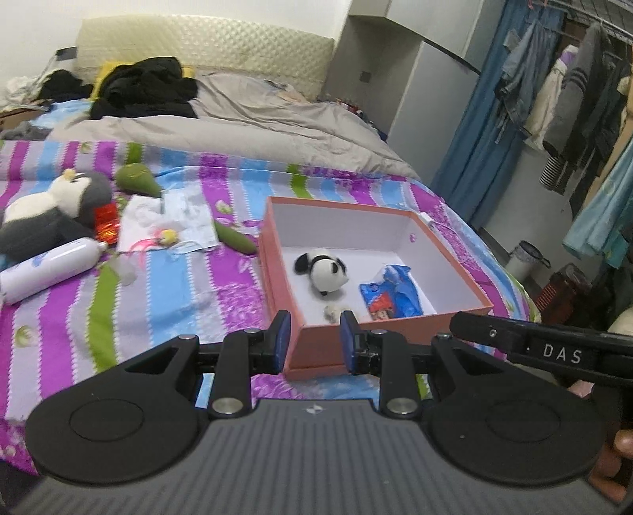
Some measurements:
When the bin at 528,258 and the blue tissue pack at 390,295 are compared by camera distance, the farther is the bin.
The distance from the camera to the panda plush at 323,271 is 0.508 m.
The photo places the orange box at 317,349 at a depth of 0.351 m.
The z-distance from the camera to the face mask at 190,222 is 0.562 m.
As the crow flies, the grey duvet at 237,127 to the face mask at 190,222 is 0.446 m.
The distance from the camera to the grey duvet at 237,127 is 0.862 m.
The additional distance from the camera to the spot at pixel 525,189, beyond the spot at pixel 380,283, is 1.375 m.
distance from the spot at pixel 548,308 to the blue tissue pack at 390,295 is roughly 1.483 m
